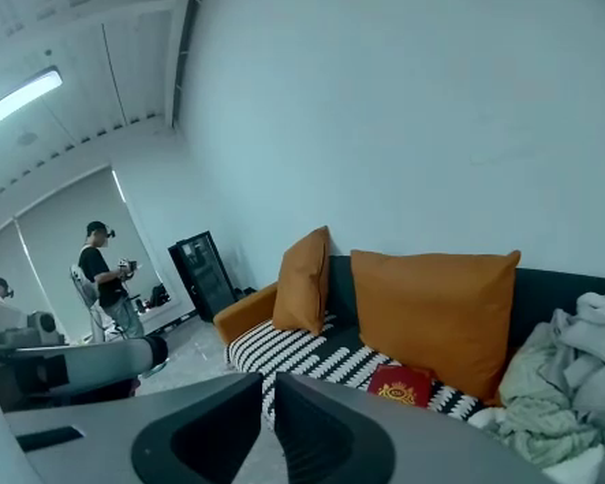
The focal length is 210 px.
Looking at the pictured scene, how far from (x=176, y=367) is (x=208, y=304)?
76.4 cm

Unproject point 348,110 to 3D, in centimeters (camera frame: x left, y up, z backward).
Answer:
(-17.7, 47.9, -71.3)

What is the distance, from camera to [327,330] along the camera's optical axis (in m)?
0.920

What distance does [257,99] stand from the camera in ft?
3.513

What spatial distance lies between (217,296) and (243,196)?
1.170m

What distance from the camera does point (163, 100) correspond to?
2.127 m

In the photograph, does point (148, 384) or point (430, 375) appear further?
point (148, 384)

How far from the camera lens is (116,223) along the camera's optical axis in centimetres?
222.5

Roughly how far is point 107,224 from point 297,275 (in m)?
2.939

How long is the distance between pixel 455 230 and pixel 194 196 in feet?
9.525

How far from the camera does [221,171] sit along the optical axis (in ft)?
6.235

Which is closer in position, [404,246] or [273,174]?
[404,246]

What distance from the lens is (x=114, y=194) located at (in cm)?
220.9

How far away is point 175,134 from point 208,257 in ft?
6.437

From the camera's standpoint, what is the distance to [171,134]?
2.502m

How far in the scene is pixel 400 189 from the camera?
68.6 centimetres

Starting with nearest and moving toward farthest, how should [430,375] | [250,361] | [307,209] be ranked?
[430,375] < [250,361] < [307,209]

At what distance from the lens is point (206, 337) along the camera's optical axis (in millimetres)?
1934

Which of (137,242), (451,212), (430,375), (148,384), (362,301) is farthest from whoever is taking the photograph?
(137,242)

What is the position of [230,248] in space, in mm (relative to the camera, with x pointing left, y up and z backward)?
(996, -71, -2746)

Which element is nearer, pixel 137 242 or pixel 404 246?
pixel 404 246

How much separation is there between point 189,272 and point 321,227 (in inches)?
65.12

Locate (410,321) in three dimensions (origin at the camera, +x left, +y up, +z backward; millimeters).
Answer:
(-310, -214, -534)
